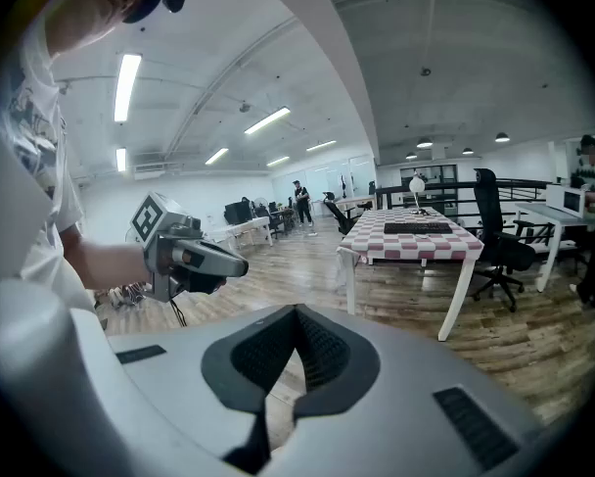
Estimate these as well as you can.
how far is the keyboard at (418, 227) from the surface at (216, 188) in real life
About 20.0 feet, straight-line.
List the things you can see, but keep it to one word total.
Furniture
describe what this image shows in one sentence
A fisheye view from a gripper in a bright open office with a wood-look floor, showing desks, black office chairs, a few people, and someone at the left holding a handheld device with a square marker on it.
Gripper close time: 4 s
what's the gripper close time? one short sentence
The gripper close time is 4 s.
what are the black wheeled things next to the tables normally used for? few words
sitting at a desk
